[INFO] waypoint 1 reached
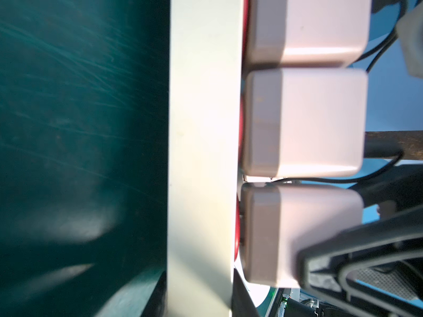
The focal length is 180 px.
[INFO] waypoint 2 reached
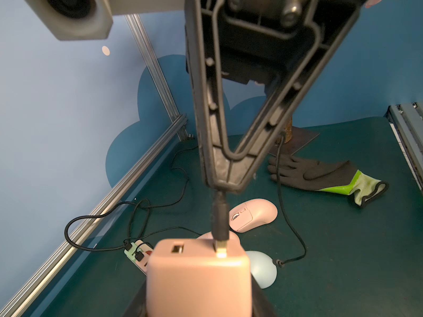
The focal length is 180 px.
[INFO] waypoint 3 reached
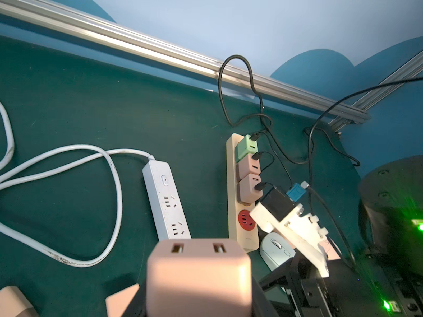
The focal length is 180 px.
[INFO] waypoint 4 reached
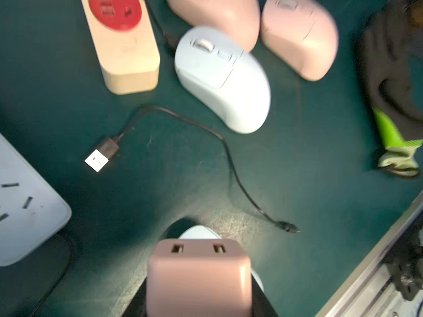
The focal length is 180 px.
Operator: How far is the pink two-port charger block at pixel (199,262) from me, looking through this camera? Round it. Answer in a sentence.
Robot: Relative to the camera, the pink two-port charger block at pixel (199,262) sits at a depth of 6 cm.
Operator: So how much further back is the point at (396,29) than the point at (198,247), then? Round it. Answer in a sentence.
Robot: Relative to the camera, the point at (396,29) is deeper than the point at (198,247) by 22 cm.
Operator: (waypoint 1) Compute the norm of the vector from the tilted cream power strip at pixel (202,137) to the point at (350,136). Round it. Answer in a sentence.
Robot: The distance of the tilted cream power strip at pixel (202,137) from the point at (350,136) is about 5 cm.
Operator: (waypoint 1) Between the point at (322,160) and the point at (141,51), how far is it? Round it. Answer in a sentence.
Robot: A string stretched from the point at (141,51) to the point at (322,160) would measure 9 cm.
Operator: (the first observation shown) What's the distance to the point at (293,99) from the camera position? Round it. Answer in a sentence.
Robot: Looking through the camera, the point at (293,99) is about 7 cm away.
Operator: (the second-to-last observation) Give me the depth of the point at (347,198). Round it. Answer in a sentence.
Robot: Measured from the camera, the point at (347,198) is 54 cm away.
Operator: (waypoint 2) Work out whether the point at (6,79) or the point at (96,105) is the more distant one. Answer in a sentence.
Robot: Of the point at (6,79) and the point at (96,105), the one with the larger depth is the point at (96,105).
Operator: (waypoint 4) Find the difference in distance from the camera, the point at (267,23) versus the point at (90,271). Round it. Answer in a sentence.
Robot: With the point at (90,271) set to zero depth, the point at (267,23) sits at 7 cm.
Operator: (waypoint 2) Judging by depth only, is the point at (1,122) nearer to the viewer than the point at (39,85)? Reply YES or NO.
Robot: YES
